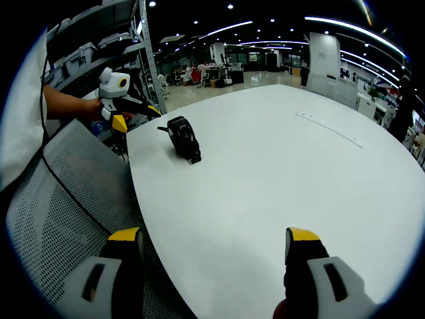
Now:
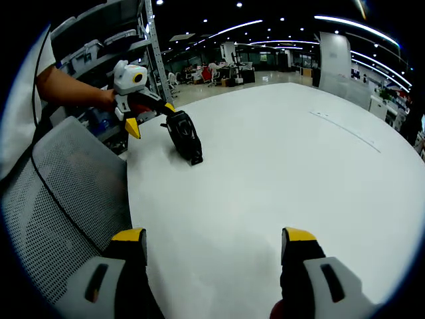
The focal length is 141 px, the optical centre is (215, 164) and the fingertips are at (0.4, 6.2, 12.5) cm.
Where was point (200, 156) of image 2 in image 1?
[199, 156]
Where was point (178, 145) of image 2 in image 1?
[177, 146]
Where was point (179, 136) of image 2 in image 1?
[180, 139]
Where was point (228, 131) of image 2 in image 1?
[222, 134]
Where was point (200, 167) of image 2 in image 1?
[199, 167]
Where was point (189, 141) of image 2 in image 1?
[189, 143]
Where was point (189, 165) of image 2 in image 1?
[189, 164]
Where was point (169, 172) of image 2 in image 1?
[170, 172]
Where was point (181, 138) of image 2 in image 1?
[182, 141]
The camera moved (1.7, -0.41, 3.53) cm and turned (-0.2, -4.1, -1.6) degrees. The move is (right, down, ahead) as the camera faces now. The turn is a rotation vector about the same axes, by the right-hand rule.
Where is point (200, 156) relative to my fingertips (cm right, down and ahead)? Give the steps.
Match in image 1: (199, 156)
Lens distortion: small
Corrected for the turn = (199, 156) rotated by (0.2, 4.1, 1.6) degrees = (209, 155)
Disparity in x = 209 - 200 = 9 px, too small to triangulate
Depth by eye ≈ 26.5 cm
Right of the camera = (x - centre x) · depth / focal length = (200 - 215) · 26.5 / 141 = -2.8 cm
Down from the camera = (y - centre y) · depth / focal length = (156 - 164) · 26.5 / 141 = -1.5 cm
Offset = (right, down, depth) - fingertips = (-2.8, -1.5, 26.5) - (0.4, 6.2, 12.5) = (-3.2, -7.7, 14.0) cm
Between the fingers? no
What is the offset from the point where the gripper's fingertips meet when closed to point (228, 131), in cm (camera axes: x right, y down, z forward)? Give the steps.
Match in image 1: (222, 134)
Lens distortion: small
Corrected for the turn = (222, 134) rotated by (0.2, 4.1, 1.6) degrees = (233, 134)
Disparity in x = 233 - 228 = 5 px, too small to triangulate
Depth by eye ≈ 33.9 cm
Right of the camera = (x - centre x) · depth / focal length = (228 - 215) · 33.9 / 141 = 3.1 cm
Down from the camera = (y - centre y) · depth / focal length = (131 - 164) · 33.9 / 141 = -7.9 cm
Offset = (right, down, depth) - fingertips = (3.1, -7.9, 33.9) - (0.4, 6.2, 12.5) = (2.7, -14.1, 21.4) cm
Between the fingers? no
